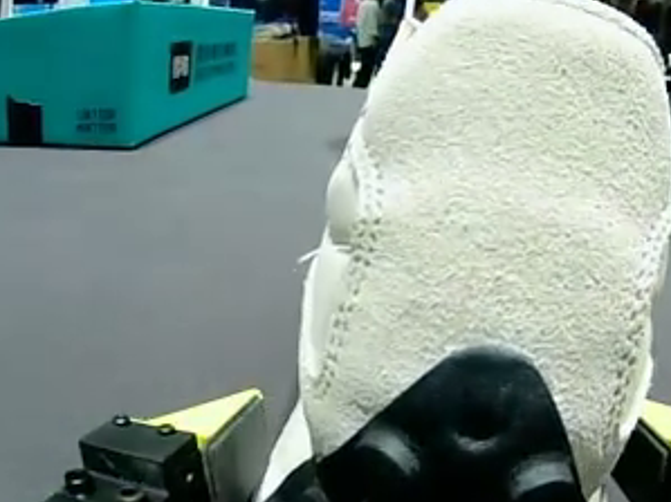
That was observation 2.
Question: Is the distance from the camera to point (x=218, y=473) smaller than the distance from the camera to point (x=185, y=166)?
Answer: yes

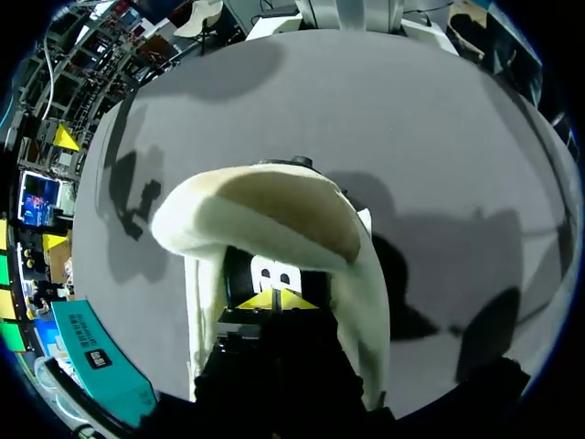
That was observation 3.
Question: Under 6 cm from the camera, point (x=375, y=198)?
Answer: no

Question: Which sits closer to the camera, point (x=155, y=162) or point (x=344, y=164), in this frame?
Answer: point (x=344, y=164)

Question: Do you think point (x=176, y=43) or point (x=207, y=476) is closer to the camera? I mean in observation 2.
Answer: point (x=207, y=476)

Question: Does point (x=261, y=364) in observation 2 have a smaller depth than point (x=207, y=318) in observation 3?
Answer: no

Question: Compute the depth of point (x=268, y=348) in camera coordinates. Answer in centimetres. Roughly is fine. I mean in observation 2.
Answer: 18 cm

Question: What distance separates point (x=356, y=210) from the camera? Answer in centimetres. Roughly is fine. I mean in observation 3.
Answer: 14 cm

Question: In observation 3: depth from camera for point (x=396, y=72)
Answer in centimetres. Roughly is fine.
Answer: 13 cm

